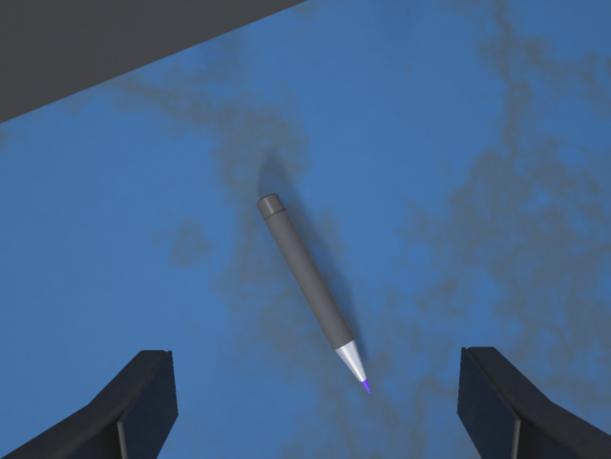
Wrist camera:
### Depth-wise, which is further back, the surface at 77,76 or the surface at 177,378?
surface at 77,76

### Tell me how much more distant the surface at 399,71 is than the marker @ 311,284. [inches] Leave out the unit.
2.0

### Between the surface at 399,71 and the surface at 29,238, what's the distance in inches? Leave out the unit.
8.9

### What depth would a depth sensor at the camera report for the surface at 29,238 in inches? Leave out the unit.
7.5

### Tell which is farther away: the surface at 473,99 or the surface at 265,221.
surface at 473,99

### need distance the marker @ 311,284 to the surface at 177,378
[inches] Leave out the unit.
3.1

